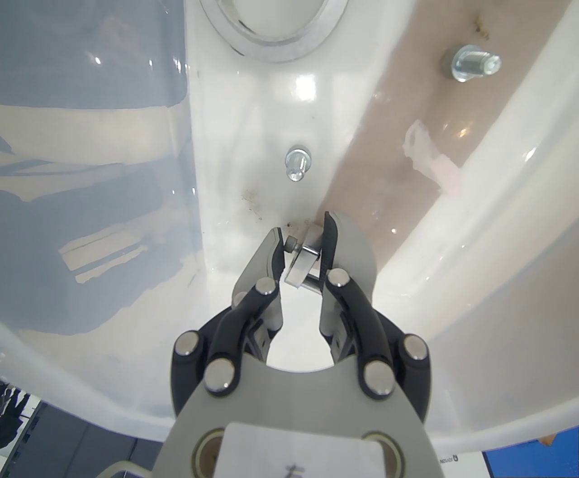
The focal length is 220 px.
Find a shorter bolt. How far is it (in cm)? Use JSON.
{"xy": [297, 163], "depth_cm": 11.0}
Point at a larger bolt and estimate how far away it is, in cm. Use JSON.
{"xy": [470, 63], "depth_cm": 7.5}
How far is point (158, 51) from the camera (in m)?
0.079
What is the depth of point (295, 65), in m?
0.085
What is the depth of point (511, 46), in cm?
7.7
